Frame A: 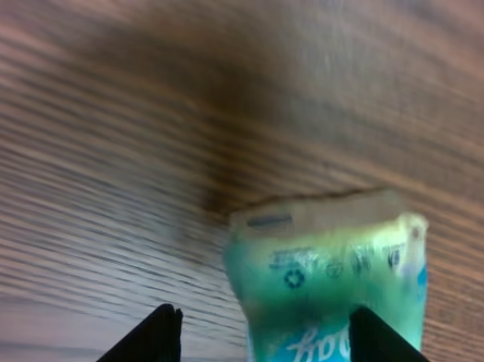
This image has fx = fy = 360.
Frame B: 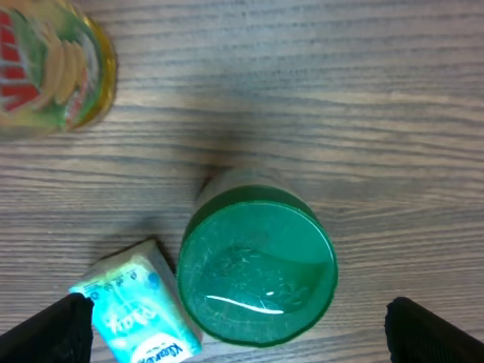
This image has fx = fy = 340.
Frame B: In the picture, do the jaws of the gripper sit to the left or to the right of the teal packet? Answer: right
